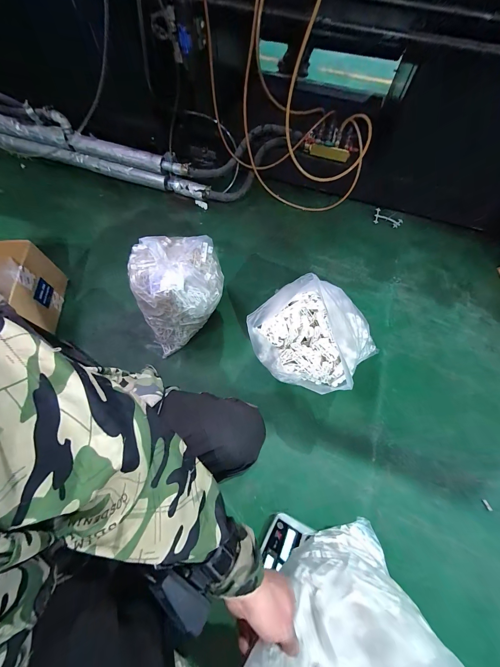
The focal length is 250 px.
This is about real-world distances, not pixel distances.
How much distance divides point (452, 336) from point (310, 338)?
66.9 centimetres

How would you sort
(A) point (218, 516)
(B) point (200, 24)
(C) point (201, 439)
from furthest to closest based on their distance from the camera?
(B) point (200, 24)
(C) point (201, 439)
(A) point (218, 516)

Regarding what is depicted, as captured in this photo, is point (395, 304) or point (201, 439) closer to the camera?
point (201, 439)

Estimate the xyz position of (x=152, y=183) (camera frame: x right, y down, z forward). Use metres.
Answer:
(-0.489, -0.752, 1.265)

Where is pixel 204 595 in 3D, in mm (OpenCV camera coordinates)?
(-51, 297, 287)

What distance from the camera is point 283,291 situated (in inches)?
25.51

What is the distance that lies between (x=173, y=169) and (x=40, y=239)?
2.506 ft

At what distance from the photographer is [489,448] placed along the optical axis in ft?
2.78

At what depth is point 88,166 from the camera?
1325 mm

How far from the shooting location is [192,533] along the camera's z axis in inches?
10.26

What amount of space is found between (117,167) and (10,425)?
151.4cm

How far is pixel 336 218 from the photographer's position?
1278 mm

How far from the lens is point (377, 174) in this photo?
3.792 ft

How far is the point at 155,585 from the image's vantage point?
26.8cm

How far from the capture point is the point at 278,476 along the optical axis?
0.79m

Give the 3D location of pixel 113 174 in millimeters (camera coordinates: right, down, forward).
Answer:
(-710, -829, 1316)

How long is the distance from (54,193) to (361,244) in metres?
1.69

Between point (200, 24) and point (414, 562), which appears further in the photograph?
point (200, 24)

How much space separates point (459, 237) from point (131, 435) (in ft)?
5.25

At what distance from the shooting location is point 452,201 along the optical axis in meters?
1.17

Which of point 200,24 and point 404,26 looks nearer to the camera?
point 404,26

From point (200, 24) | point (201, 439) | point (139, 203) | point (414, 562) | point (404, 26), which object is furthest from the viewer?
point (139, 203)

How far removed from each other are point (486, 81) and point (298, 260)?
0.79 metres
